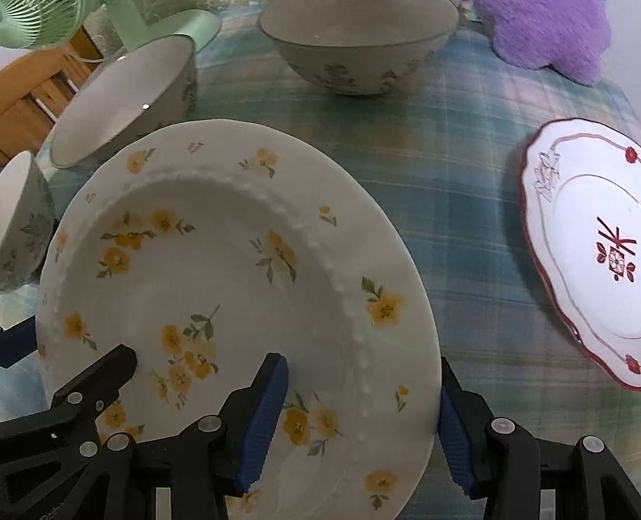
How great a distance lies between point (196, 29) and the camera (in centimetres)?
28.1

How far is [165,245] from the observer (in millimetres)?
136

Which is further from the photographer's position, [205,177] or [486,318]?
[486,318]

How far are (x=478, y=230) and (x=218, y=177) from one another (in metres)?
0.136

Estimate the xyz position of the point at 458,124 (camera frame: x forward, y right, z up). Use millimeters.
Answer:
(193, 92, 96)

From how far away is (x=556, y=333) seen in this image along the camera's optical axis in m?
0.134

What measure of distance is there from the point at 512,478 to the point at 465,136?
200 mm

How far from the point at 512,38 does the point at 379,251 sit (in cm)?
26.3

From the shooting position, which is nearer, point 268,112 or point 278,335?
point 278,335

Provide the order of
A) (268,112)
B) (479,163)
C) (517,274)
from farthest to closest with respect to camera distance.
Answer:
(268,112), (479,163), (517,274)

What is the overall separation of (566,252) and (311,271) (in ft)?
0.479

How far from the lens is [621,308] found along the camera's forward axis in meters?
0.126

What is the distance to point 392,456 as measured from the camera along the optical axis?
8.6cm

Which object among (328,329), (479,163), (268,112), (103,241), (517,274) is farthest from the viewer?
(268,112)

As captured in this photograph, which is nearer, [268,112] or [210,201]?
[210,201]

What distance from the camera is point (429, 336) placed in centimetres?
9.1

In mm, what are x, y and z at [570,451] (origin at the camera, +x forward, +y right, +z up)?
(53, 64, -50)

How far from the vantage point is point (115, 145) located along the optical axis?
0.482 ft

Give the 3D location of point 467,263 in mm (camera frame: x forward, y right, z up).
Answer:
(157, 77, -1)

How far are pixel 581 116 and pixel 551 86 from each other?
0.131 feet

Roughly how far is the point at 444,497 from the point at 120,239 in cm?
20.0

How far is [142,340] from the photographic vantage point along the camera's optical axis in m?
0.139

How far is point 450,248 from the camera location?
16.1cm
